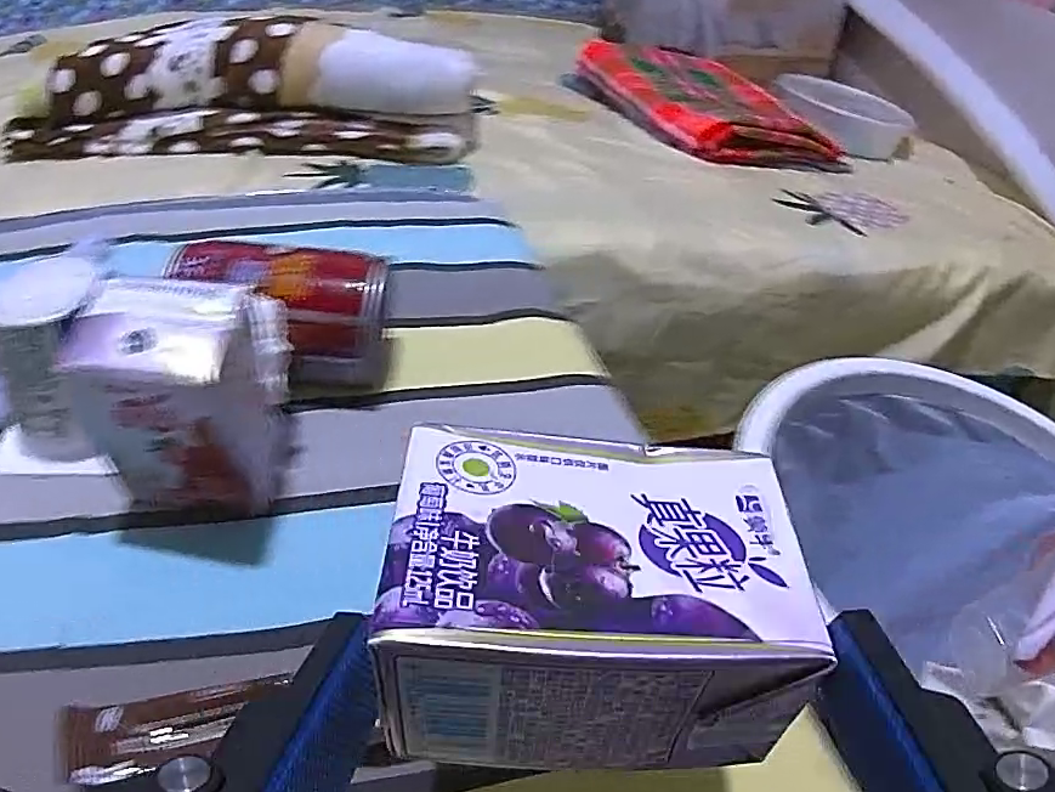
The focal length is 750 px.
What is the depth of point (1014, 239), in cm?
85.5
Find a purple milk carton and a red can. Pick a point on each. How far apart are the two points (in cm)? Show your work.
Purple milk carton: pixel (577, 605), depth ≈ 10.8 cm
Red can: pixel (327, 293), depth ≈ 24.8 cm
Difference across the image ≈ 11.9 cm
Depth difference = 24.8 - 10.8 = 14.0 cm
Straight-line distance = √(difference across the image² + depth difference²) = √(11.9² + 14.0²) = 18.4 cm
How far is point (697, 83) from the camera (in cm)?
98.7
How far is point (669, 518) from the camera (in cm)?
12.5
